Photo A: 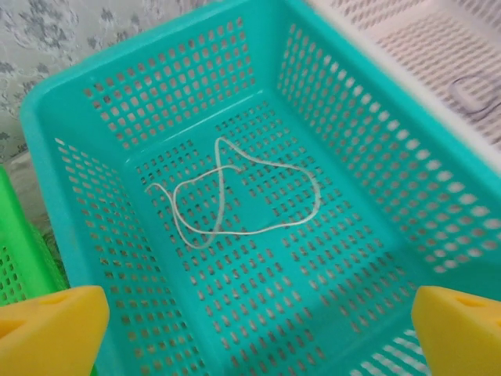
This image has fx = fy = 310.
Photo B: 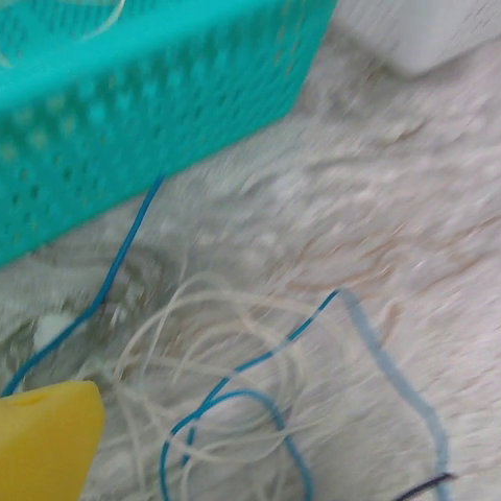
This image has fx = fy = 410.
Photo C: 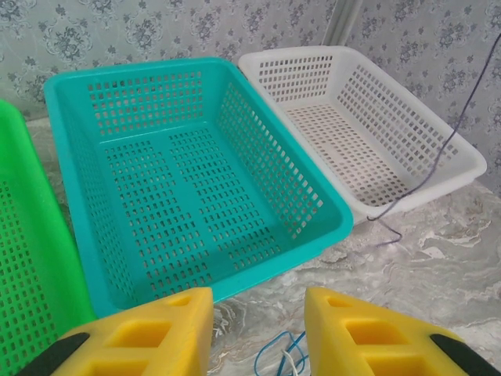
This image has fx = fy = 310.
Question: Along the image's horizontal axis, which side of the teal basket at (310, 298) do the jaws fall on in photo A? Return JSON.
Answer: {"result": "left"}

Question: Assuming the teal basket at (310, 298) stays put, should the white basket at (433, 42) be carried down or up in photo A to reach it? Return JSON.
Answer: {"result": "down"}

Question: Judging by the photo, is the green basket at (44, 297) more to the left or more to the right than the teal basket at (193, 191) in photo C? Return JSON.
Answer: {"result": "left"}

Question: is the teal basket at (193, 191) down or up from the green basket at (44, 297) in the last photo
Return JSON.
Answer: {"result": "up"}

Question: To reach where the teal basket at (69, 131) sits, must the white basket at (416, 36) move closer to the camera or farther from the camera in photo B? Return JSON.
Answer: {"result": "closer"}

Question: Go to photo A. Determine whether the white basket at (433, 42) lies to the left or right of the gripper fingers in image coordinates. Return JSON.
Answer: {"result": "right"}

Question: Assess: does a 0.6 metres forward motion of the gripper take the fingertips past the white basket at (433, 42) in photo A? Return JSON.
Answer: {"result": true}

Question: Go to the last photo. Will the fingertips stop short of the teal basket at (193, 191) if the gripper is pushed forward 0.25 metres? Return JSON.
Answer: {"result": true}

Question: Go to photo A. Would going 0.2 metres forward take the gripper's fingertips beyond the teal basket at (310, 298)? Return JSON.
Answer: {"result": true}

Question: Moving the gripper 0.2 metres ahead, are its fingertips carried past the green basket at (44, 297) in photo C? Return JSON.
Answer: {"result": true}

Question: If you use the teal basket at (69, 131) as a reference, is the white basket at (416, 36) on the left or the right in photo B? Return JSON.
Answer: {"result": "right"}

